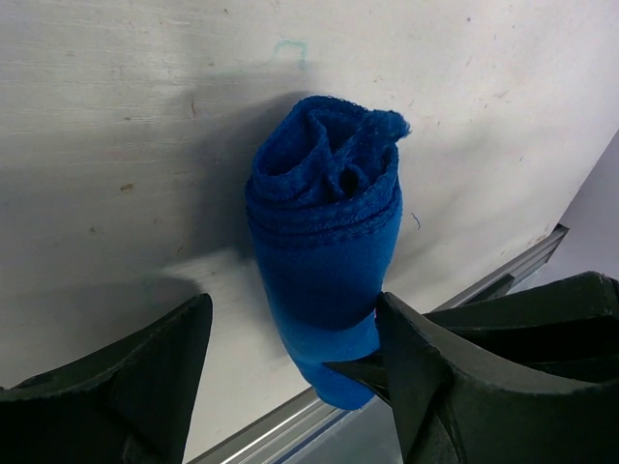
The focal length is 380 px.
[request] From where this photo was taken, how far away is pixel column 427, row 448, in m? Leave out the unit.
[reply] 0.089
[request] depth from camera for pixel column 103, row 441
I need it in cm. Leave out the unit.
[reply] 6.9
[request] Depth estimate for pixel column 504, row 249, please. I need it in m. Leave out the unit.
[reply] 0.440
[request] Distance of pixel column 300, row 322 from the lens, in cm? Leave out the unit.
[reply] 13.5
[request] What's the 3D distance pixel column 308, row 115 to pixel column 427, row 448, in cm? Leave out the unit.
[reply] 9.5
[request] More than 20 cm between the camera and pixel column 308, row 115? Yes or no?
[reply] No.
